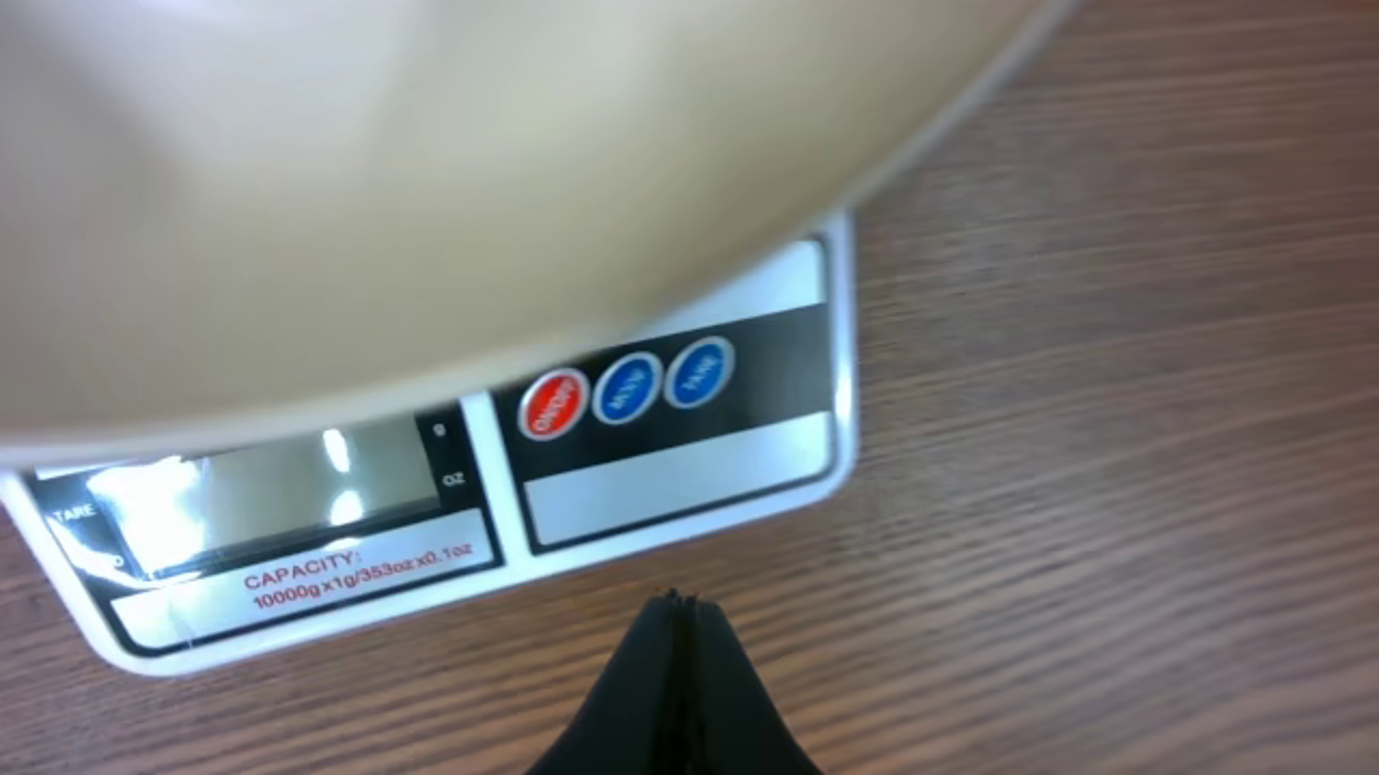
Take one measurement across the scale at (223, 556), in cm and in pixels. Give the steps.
True size ~ 15.1 cm
Opposite edges: (60, 595), (853, 350)
Size in pixels = sqrt((853 - 60)**2 + (595 - 350)**2) = 830 px
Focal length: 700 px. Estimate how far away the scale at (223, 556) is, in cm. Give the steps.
Distance from the camera = focal length * true size / size in pixels = 700 * 15.1 / 830 = 12.7 cm
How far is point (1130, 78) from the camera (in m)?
0.168
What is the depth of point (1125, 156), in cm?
17.3
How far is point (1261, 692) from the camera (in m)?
0.235
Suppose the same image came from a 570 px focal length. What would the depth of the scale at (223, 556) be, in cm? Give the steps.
Distance from the camera = focal length * true size / size in pixels = 570 * 15.1 / 830 = 10.4 cm
